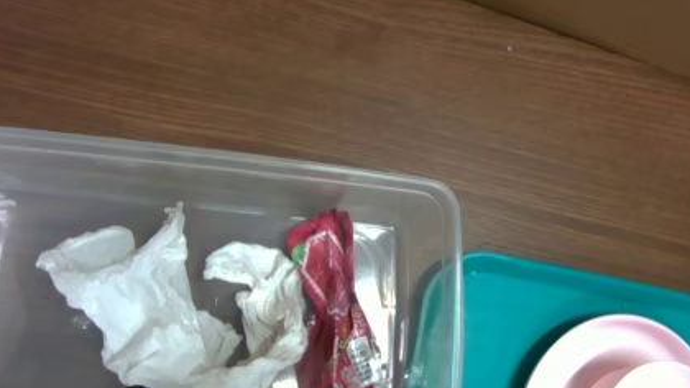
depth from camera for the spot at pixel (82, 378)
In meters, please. Approx. 0.356 meters
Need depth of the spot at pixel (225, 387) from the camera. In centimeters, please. Approx. 32.7 centimeters
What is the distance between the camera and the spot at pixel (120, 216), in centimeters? Approx. 37.6 centimeters
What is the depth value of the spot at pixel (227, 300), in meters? Approx. 0.360 meters
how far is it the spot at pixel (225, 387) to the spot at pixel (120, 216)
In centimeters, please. Approx. 13.6 centimeters
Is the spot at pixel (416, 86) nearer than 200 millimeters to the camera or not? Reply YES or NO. NO
